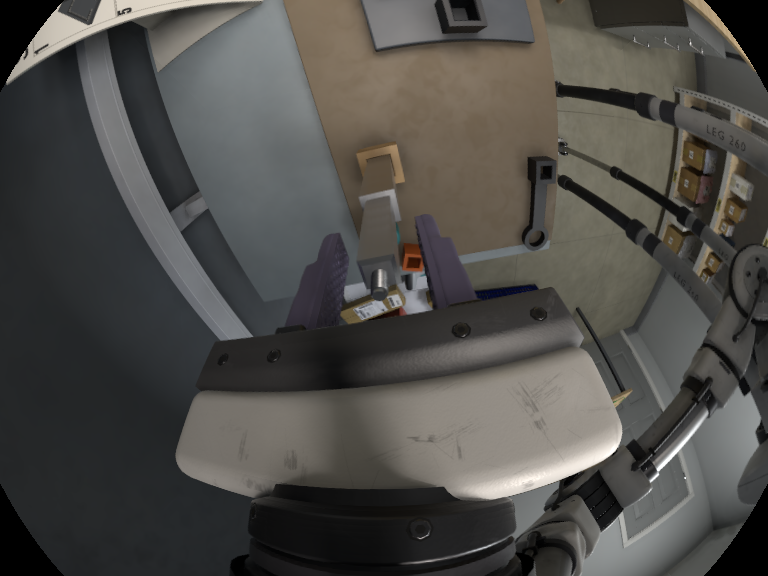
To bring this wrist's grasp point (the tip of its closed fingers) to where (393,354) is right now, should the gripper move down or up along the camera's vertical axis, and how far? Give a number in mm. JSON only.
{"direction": "down", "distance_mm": 45}

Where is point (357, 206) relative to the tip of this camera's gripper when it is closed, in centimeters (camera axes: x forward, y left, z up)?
(19.8, 3.5, 8.4)

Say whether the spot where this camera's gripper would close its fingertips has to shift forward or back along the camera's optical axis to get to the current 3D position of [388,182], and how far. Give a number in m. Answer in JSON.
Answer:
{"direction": "forward", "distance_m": 0.040}

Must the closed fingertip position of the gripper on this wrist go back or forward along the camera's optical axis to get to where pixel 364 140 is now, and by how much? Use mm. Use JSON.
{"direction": "forward", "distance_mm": 138}

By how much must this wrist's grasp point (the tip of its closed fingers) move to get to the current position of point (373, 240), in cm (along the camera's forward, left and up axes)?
(-1.8, 0.3, -0.5)

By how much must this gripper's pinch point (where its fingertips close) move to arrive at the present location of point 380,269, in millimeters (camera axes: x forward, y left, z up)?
(-29, -1, -20)

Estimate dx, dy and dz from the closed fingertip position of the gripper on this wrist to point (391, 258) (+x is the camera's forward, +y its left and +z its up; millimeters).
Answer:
(-32, -6, -16)

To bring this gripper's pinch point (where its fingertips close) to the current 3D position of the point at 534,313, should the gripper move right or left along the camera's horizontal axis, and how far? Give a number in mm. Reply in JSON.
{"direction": "right", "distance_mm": 40}

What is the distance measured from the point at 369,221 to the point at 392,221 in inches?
0.54

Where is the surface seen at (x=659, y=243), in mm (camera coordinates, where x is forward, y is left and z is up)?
(342, -623, 101)

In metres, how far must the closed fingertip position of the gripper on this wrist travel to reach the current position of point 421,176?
0.214

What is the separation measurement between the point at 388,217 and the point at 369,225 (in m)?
0.013

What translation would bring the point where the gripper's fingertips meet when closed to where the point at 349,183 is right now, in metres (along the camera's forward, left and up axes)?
(0.176, 0.044, 0.111)

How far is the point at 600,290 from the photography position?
161.3cm

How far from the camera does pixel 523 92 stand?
0.233 m

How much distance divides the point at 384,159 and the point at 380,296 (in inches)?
8.16

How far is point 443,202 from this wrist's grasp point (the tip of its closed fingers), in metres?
0.230

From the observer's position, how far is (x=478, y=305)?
6.4 centimetres

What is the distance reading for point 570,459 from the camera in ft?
0.100

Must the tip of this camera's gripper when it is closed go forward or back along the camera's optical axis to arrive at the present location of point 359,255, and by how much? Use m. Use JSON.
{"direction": "back", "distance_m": 0.026}
